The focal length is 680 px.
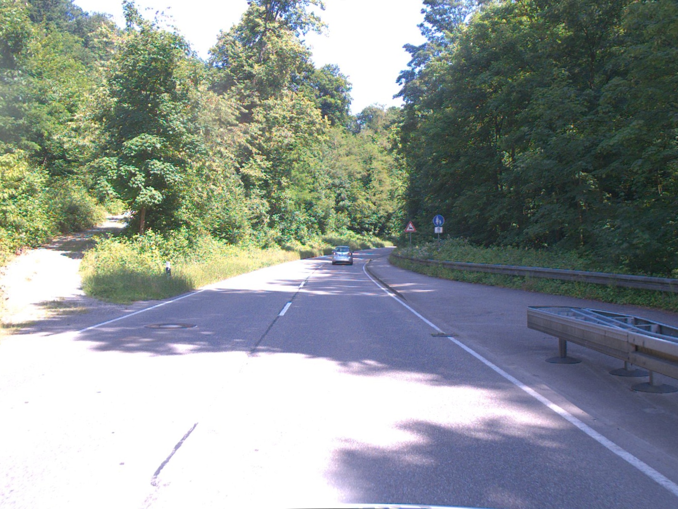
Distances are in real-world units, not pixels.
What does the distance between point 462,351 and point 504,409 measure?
4122 mm

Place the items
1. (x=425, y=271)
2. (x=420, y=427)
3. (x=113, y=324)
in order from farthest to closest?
(x=425, y=271) → (x=113, y=324) → (x=420, y=427)

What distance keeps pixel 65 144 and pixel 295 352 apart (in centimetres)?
3480

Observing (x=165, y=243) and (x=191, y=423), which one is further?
(x=165, y=243)

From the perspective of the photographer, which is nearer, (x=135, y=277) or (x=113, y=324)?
(x=113, y=324)

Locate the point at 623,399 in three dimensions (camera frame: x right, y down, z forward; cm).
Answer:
(305, 147, 732)

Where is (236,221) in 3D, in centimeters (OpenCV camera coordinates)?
(-816, -248, 5428)

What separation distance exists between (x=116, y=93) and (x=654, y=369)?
92.7 feet

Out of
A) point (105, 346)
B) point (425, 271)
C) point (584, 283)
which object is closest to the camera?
point (105, 346)

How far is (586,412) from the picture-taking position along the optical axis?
665 cm

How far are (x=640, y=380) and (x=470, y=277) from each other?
19992mm

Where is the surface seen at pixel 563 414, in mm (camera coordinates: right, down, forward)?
(2182, 1480, 6654)

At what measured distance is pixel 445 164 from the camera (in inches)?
2035

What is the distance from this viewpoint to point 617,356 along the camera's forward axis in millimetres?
7406

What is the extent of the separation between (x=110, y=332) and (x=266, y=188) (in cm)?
5693

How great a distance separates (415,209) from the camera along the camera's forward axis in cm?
7884

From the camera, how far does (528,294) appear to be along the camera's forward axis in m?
21.9

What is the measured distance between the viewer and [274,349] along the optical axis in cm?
1077

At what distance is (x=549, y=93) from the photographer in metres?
25.3

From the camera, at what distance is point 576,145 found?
24729mm

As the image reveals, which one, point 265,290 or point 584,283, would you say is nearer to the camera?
point 584,283

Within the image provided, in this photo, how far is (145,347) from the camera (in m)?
10.8

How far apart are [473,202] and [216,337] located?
3118 cm
